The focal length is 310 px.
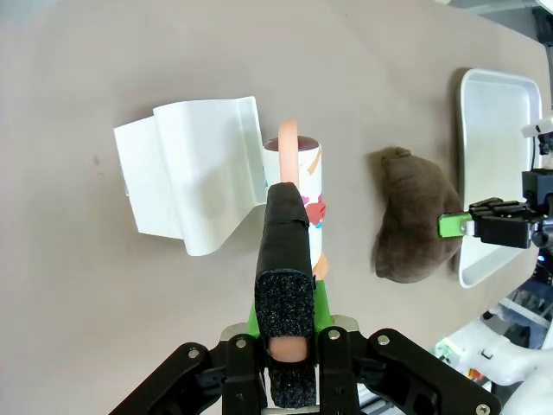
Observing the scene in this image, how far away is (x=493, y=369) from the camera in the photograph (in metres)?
0.624

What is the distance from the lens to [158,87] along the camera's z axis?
256mm

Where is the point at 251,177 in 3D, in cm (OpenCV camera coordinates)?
(-3.1, -4.6, 30.6)

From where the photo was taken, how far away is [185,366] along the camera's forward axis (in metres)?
0.094

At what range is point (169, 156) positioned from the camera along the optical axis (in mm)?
194

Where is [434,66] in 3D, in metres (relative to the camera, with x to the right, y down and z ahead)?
(0.211, -0.219, 0.362)

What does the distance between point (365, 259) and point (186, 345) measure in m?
0.334

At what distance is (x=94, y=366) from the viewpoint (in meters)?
0.302

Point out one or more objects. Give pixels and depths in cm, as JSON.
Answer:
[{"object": "white mug", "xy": [305, 172], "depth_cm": 20.2}, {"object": "stand", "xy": [194, 172], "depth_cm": 20.2}]

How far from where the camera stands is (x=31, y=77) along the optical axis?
7.92 inches

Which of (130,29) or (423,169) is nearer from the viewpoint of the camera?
(130,29)

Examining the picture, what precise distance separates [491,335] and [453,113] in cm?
63.8

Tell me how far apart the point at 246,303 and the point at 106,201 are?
193 millimetres

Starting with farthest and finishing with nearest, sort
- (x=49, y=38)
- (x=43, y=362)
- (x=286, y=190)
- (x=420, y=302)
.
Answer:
(x=420, y=302) > (x=43, y=362) > (x=49, y=38) > (x=286, y=190)

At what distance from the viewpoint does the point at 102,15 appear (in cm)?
21.1

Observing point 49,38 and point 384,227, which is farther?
point 384,227

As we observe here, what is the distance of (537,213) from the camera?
0.800 feet

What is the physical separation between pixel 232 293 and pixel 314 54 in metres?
0.280
